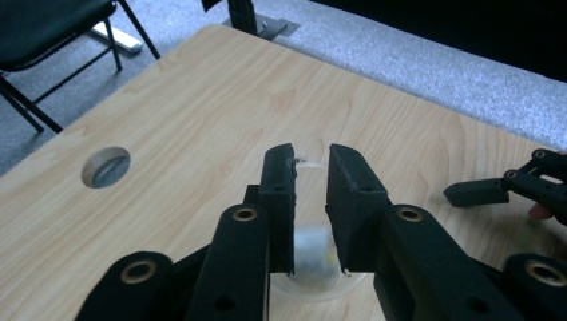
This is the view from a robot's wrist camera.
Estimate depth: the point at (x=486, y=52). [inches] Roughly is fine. 39 in
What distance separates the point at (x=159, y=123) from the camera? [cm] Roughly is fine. 32 cm
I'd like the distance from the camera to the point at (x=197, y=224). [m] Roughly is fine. 0.25 m
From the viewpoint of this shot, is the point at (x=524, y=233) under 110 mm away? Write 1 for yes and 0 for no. 0
